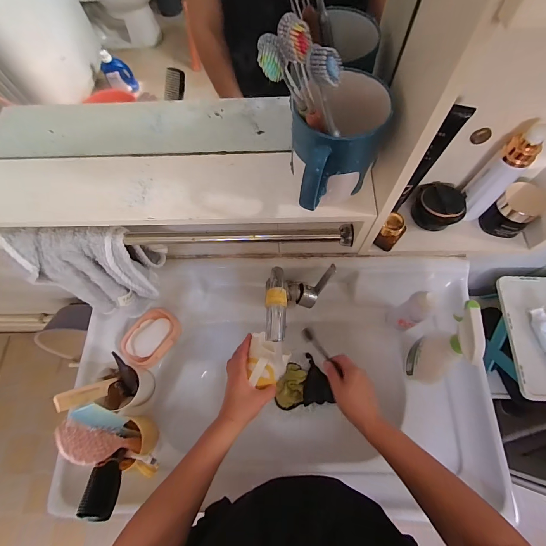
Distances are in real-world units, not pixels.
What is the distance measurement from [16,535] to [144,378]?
1.113m

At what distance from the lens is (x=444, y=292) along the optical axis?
658 mm

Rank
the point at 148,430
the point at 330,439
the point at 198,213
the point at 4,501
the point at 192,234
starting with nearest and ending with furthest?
the point at 198,213 < the point at 192,234 < the point at 148,430 < the point at 330,439 < the point at 4,501

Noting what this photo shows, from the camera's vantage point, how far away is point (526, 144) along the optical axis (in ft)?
1.048

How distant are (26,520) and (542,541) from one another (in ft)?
6.295

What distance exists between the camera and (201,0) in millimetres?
620

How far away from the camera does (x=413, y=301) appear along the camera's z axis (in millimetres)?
528

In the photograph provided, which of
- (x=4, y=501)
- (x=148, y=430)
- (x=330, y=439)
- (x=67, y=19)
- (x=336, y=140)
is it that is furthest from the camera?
(x=67, y=19)

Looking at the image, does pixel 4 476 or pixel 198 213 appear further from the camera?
pixel 4 476

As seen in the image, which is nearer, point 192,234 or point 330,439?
point 192,234

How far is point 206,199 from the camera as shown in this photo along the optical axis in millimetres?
351

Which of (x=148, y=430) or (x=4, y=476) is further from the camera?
(x=4, y=476)

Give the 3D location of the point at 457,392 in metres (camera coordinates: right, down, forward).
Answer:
(0.365, 0.236, 0.598)

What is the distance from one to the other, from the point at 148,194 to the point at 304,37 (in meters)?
0.253

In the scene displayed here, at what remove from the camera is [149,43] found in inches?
87.88

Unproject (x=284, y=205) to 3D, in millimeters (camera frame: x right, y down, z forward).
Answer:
(13, -77, 343)

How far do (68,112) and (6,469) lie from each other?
4.702ft

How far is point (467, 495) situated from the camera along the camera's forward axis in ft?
1.204

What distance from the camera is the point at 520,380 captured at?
614mm

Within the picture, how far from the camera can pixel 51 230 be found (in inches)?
16.04

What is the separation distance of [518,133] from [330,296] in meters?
0.449

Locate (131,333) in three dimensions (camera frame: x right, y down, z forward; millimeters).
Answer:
(-308, 132, 658)

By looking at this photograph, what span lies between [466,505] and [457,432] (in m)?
0.258
